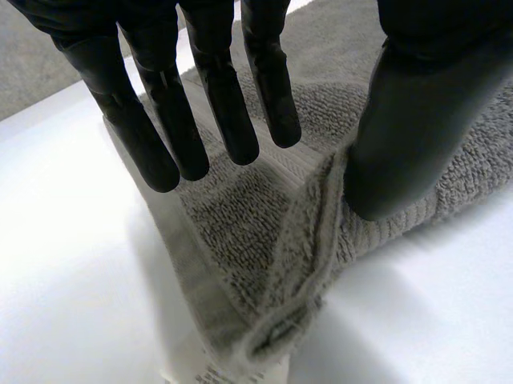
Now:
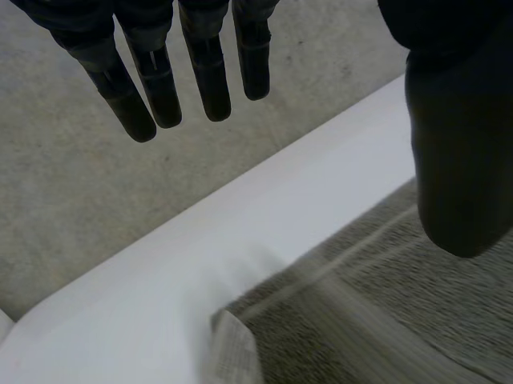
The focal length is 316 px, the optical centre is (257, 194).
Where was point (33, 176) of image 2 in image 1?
out of view
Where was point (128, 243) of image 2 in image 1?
[20, 109]
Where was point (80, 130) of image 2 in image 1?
out of view
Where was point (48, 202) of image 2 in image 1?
out of view
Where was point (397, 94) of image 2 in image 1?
out of view
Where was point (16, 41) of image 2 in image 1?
out of view
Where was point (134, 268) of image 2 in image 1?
[26, 127]
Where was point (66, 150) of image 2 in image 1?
out of view
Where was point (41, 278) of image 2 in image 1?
out of view
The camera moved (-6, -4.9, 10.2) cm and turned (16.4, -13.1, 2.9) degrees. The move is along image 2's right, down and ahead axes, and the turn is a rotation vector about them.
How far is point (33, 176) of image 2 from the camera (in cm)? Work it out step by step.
Match in image 1: out of view, so can't triangulate
Estimated depth: about 50.8 cm
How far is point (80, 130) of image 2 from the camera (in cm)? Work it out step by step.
Match in image 1: out of view, so can't triangulate
Estimated depth: about 52.0 cm
